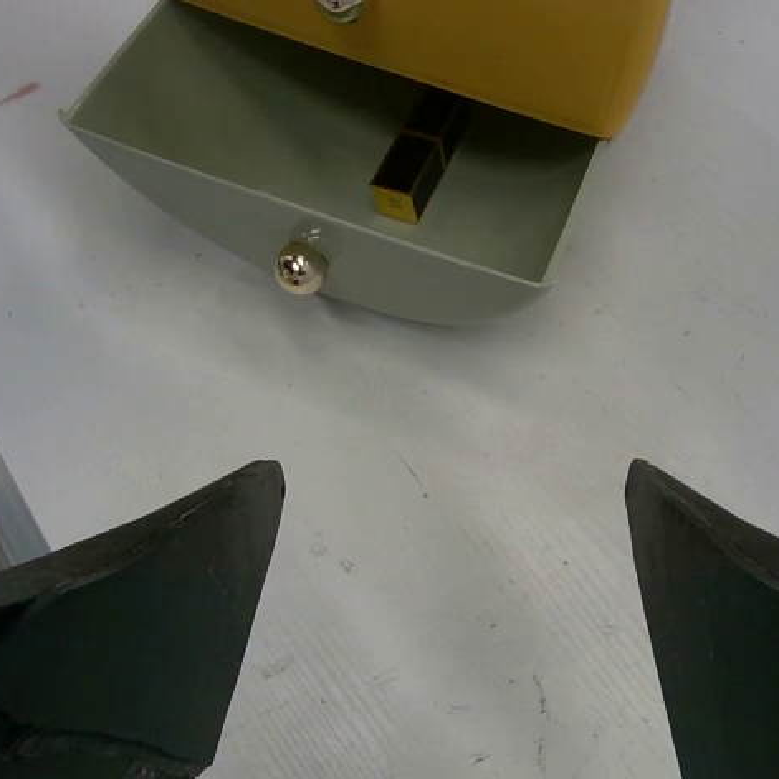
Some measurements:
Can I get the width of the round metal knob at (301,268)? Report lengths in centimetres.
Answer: 2.1 centimetres
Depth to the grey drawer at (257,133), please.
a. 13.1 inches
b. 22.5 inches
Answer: a
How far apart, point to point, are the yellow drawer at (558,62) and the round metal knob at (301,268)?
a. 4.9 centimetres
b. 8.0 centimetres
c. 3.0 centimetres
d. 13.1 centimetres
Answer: d
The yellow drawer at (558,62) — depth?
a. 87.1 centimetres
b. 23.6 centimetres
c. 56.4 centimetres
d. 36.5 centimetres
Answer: b
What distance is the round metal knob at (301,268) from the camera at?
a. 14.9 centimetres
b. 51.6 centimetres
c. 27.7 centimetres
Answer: c
